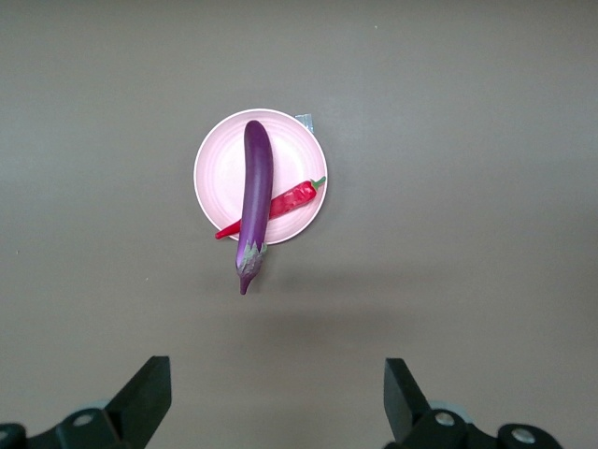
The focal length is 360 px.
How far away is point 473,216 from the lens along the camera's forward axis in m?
0.537

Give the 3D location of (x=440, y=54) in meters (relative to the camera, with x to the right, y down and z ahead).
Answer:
(0.200, -0.250, 0.517)

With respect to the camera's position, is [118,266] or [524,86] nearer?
[524,86]

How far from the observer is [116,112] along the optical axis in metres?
0.554

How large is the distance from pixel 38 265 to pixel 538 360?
2.651 ft

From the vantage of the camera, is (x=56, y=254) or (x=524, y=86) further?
(x=56, y=254)

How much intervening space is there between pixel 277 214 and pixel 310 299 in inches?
5.63

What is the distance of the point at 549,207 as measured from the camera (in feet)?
1.733

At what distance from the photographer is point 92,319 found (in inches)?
23.29

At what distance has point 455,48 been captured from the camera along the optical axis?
515 millimetres

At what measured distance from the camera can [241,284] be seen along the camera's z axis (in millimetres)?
515

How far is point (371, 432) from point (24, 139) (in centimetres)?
72.1

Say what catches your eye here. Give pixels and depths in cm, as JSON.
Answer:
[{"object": "pink plate", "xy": [220, 155], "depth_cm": 54.2}]

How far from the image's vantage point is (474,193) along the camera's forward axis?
53.4 cm

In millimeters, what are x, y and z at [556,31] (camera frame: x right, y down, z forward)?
(357, -277, 505)

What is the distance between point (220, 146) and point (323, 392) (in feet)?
1.361

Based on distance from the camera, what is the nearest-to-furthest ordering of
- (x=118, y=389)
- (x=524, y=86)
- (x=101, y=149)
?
(x=524, y=86), (x=101, y=149), (x=118, y=389)

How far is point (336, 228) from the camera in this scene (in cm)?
55.2
